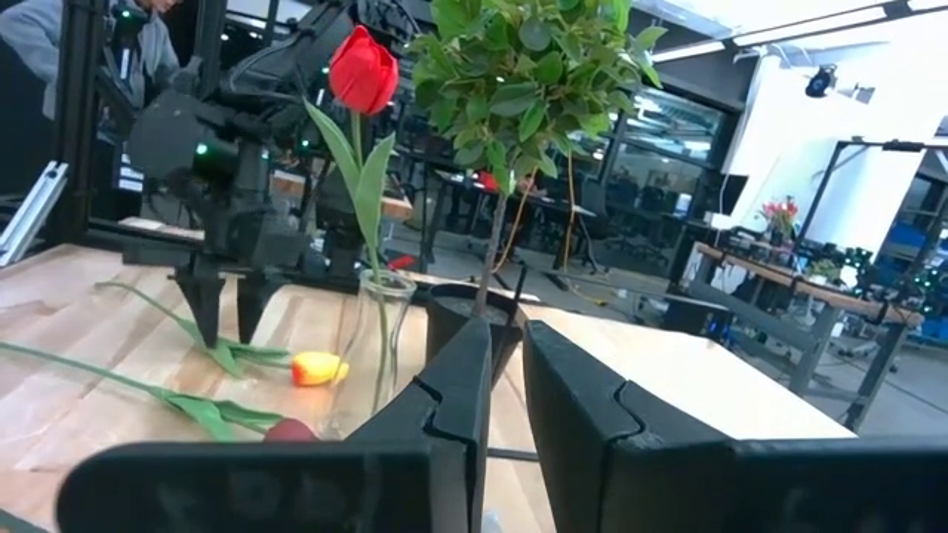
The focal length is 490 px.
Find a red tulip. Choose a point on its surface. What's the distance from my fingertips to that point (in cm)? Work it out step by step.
Where the fingertips would meet: pixel (518, 345), depth ≈ 10.9 cm
Red tulip: pixel (363, 70), depth ≈ 28.2 cm
Ahead = object depth - fingertip depth = 28.2 - 10.9 = 17.3 cm
Right of the fingertips ≈ -7.4 cm
Down from the fingertips ≈ -13.2 cm
Distance = √(ahead² + right² + down²) = √(17.3² + (-7.4)² + (-13.2)²) = 23.0 cm
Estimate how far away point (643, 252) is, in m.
4.957
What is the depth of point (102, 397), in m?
0.378
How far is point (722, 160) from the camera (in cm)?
501.2
